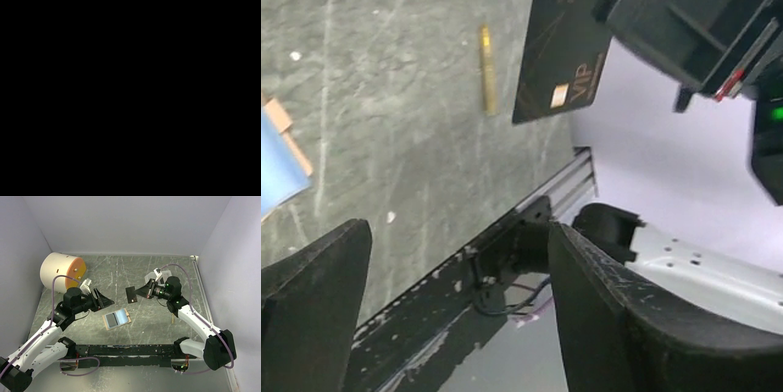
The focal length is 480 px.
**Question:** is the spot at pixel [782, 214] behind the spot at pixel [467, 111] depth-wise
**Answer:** yep

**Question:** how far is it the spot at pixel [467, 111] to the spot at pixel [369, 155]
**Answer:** approx 157 mm

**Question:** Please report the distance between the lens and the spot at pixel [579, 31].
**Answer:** 213 mm.

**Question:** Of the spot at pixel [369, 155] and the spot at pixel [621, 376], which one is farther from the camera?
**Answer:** Farther: the spot at pixel [369, 155]

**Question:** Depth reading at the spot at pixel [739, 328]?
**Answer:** About 71 mm.

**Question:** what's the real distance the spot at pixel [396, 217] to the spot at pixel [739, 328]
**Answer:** 388 mm

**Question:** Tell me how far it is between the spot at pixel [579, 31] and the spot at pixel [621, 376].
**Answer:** Somewhere around 171 mm.

